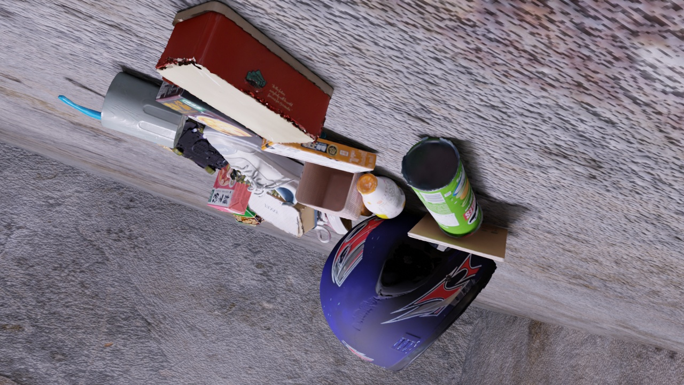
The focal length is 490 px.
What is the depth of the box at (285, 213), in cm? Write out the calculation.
Edge pixels: (248, 202), (315, 226)
True size ≈ 15.4 cm
Apparent size = √((315 - 248)² + (226 - 202)²) = 71 px
Depth = focal length × true size / apparent size = 490 × 15.4 / 71 = 106.3 cm
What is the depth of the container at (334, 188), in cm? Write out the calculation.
Edge pixels: (296, 190), (364, 206)
True size ≈ 11.7 cm
Apparent size = √((364 - 296)² + (206 - 190)²) = 70 px
Depth = focal length × true size / apparent size = 490 × 11.7 / 70 = 81.9 cm
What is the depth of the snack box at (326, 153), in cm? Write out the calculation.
Edge pixels: (262, 139), (375, 166)
True size ≈ 16.7 cm
Apparent size = √((375 - 262)² + (166 - 139)²) = 116 px
Depth = focal length × true size / apparent size = 490 × 16.7 / 116 = 70.5 cm
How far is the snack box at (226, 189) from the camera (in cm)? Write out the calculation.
Edge pixels: (228, 164), (214, 208)
True size ≈ 9.8 cm
Apparent size = √((228 - 214)² + (208 - 164)²) = 46 px
Depth = focal length × true size / apparent size = 490 × 9.8 / 46 = 104.4 cm
